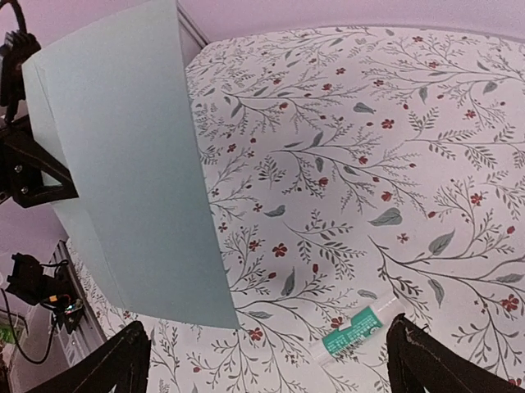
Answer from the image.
1. In the eye-in-hand camera, how far vertically is the envelope at 108,104 from the gripper's approach line?
(A) up 0.08 meters
(B) down 0.08 meters
(A) up 0.08 meters
2. How far is it, along the gripper's heading, from the fingertips to the glue stick at 380,314?
(A) 0.09 meters
(B) 0.17 meters
(C) 0.05 meters
(D) 0.33 meters
(A) 0.09 meters
3. Is the envelope at 108,104 on the gripper's right or left side?
(A) left
(B) right
(A) left
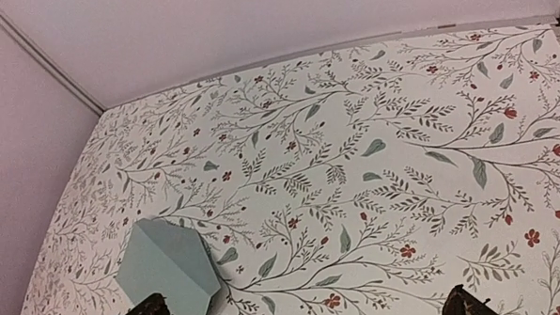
4. How far is it, along the gripper's heading, from the fingertips to the sheet at 353,182?
(A) 0.15 meters
(B) 0.25 meters
(C) 0.42 meters
(B) 0.25 meters
5. Is the sheet at 353,182 on the gripper's right or left side?
(A) right
(B) left
(A) right
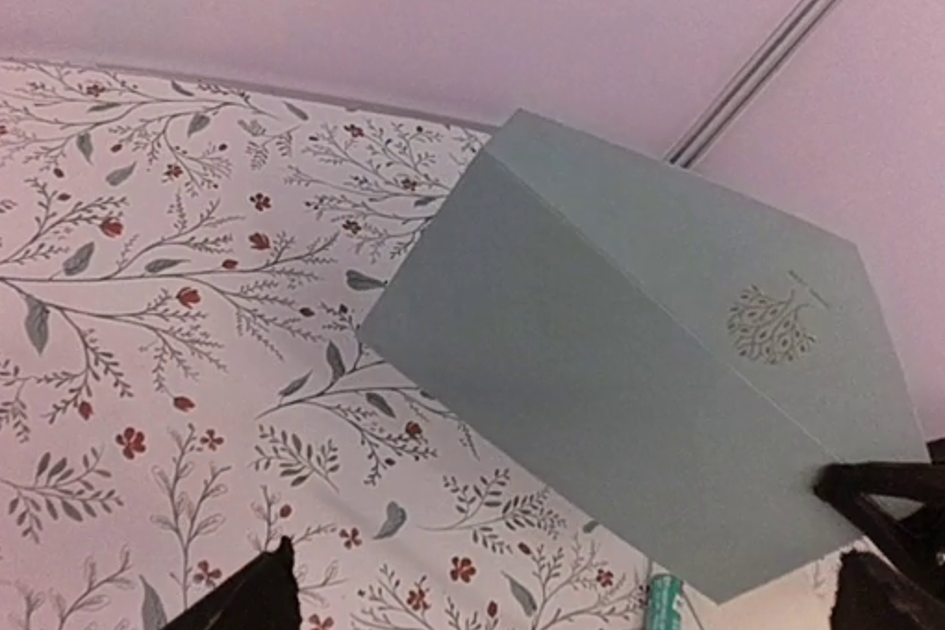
6. How far is it, along the gripper's heading, from the fingertips to the faint emblem at 764,325?
(A) 0.19 meters
(B) 0.11 meters
(B) 0.11 meters
7. Is the faint emblem at 764,325 on the gripper's right or left side?
(A) left
(B) right
(B) right
